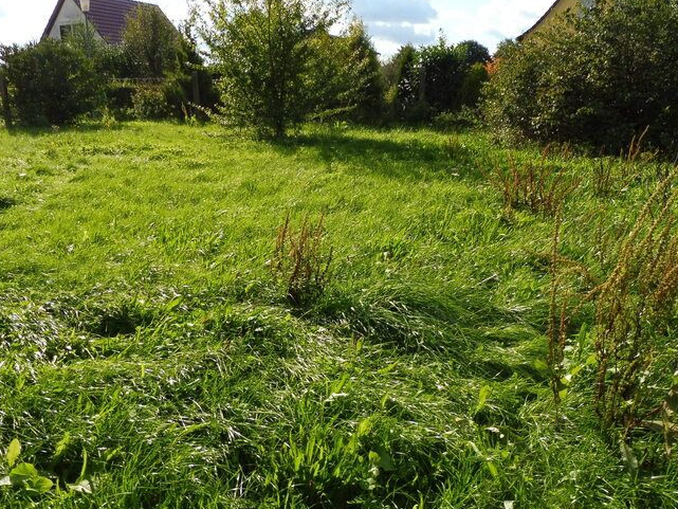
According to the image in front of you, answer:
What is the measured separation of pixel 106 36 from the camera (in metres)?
32.3

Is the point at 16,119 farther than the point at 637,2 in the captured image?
Yes

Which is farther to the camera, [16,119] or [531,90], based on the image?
[16,119]

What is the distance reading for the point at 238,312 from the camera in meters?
3.22

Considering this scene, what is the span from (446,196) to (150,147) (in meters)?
6.07

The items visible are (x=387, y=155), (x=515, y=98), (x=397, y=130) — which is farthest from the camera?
(x=397, y=130)

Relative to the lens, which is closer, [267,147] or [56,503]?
[56,503]

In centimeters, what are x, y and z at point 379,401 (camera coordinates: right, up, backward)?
(19, -67, -253)

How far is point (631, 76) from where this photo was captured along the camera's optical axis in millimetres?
8958

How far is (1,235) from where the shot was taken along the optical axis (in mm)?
4606

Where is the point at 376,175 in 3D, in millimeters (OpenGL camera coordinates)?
(477, 1021, -7011)

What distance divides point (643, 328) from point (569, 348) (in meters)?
0.39

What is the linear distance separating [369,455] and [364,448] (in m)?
0.09

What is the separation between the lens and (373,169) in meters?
7.34

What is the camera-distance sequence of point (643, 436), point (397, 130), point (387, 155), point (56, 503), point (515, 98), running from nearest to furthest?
point (56, 503)
point (643, 436)
point (387, 155)
point (515, 98)
point (397, 130)

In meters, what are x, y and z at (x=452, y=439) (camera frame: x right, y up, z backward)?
(0.48, -0.78, -2.34)

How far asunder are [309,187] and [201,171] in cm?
179

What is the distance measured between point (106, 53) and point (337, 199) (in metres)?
22.9

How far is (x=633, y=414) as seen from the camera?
2.22 metres

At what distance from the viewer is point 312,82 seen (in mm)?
11210

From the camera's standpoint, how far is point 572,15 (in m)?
9.88

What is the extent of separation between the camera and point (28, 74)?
1389cm

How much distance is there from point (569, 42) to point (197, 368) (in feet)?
30.3
